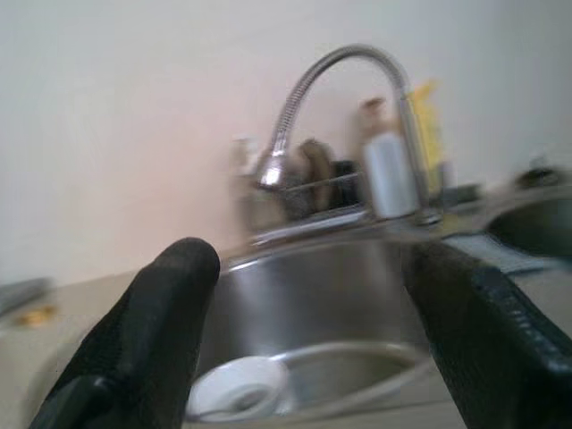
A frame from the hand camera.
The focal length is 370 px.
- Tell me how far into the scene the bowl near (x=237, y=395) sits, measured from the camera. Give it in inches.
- It's about 18.3 inches away.
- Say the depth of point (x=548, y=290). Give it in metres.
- 0.255 metres or so.
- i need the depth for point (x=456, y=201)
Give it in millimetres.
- That's 574 millimetres.
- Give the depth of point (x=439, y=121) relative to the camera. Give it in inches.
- I'd estimate 23.4 inches.
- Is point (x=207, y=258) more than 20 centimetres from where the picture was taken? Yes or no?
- No.
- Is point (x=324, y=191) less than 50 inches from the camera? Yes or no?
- Yes.
